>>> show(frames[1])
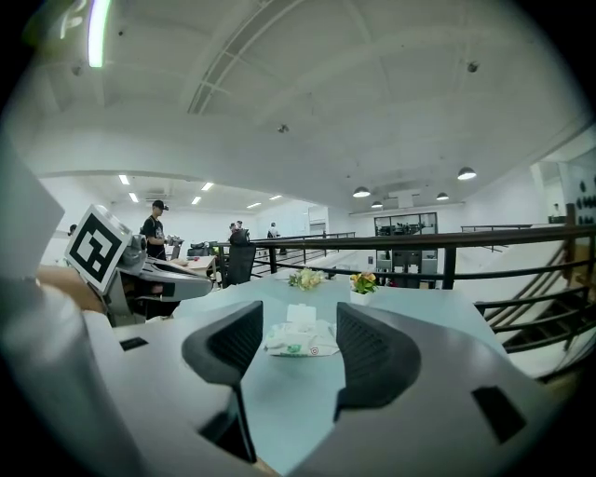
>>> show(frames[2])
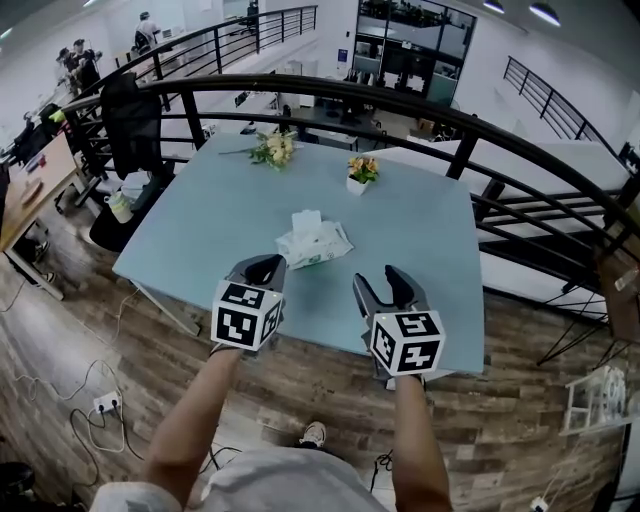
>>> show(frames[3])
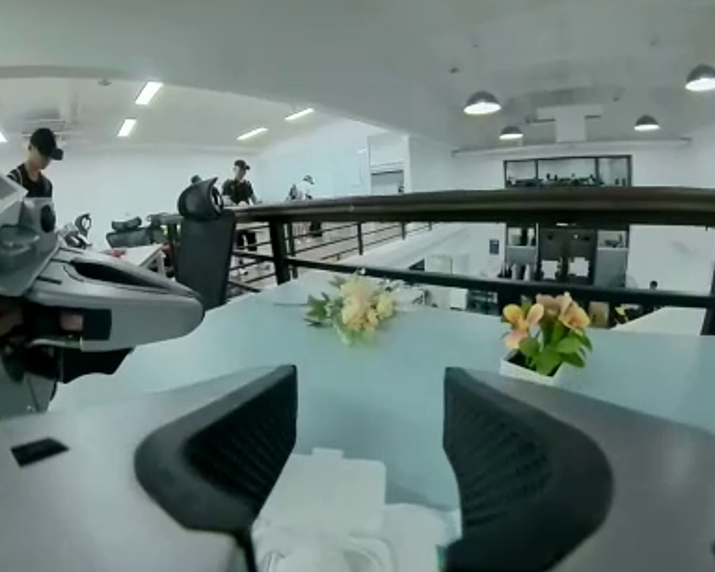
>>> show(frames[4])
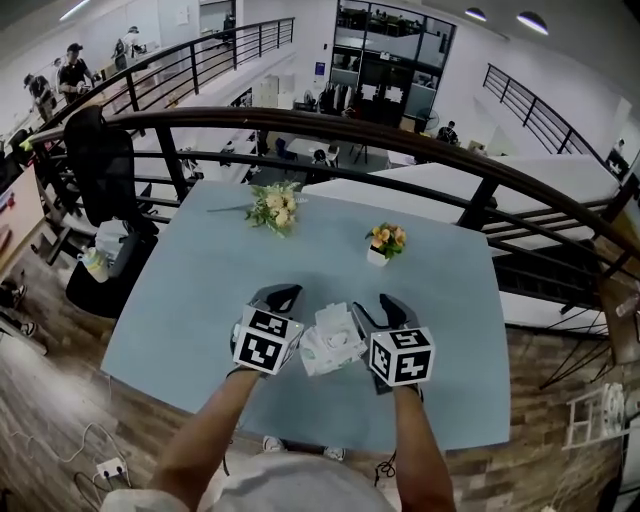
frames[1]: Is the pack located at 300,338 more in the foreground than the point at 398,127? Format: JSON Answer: {"value": true}
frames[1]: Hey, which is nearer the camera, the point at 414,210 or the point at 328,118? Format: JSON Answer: {"value": "point at 328,118"}
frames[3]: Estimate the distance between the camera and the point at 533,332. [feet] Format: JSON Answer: {"value_ft": 0.9}
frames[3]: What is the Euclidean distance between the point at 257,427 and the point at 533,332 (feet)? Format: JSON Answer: {"value_ft": 1.0}
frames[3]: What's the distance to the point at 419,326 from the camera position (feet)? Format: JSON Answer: {"value_ft": 1.8}
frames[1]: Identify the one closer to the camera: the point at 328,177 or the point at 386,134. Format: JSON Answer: {"value": "point at 386,134"}
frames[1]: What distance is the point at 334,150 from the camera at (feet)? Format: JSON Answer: {"value_ft": 11.3}
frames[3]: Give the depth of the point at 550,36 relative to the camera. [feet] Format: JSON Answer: {"value_ft": 7.9}
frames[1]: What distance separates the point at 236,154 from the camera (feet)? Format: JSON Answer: {"value_ft": 8.2}
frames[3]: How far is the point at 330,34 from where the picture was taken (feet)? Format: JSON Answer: {"value_ft": 8.0}
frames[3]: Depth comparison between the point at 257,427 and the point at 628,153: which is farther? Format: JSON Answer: {"value": "point at 628,153"}
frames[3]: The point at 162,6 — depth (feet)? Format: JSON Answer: {"value_ft": 4.4}
